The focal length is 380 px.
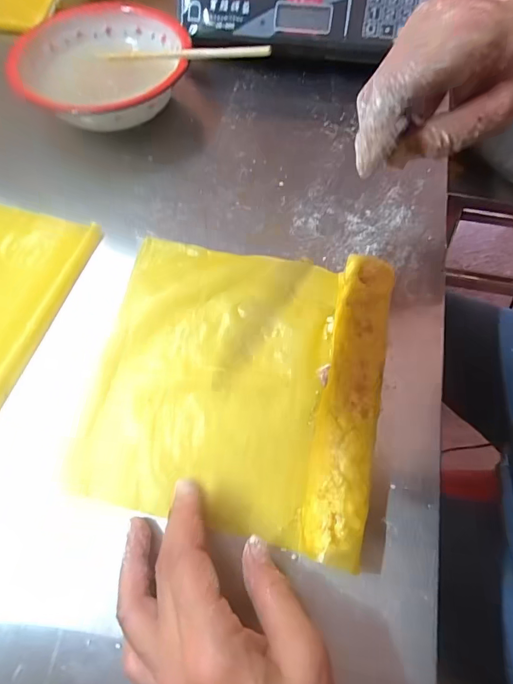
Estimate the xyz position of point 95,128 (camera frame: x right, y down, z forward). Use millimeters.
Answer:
(-159, -211, 371)

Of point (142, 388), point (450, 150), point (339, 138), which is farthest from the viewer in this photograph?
point (339, 138)

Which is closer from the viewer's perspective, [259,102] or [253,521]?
[253,521]

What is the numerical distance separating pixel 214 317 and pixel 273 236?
0.094 meters

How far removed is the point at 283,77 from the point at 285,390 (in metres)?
0.367

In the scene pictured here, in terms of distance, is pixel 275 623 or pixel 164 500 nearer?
pixel 275 623

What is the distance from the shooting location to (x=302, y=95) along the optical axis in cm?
41.9

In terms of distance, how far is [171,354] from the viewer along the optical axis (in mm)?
287

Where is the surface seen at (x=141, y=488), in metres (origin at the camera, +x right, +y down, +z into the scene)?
(-0.075, 0.096, 0.248)

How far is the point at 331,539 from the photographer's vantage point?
21.2 cm

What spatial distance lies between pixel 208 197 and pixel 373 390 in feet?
0.757

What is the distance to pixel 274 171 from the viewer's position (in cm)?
36.6

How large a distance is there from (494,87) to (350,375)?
6.91 inches

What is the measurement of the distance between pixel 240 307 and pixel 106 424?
13.0 centimetres

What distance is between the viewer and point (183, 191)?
0.360 meters

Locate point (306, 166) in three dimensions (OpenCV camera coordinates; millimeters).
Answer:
(49, -172, 368)

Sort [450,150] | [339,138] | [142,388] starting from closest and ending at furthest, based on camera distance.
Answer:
[450,150] → [142,388] → [339,138]

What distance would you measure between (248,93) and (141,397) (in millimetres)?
354

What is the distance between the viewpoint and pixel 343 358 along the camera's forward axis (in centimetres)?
25.6

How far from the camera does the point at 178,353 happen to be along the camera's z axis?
28.8cm

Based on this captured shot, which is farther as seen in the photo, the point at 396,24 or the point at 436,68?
the point at 396,24

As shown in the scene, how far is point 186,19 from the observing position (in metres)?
0.411

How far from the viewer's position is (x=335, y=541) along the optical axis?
212 mm
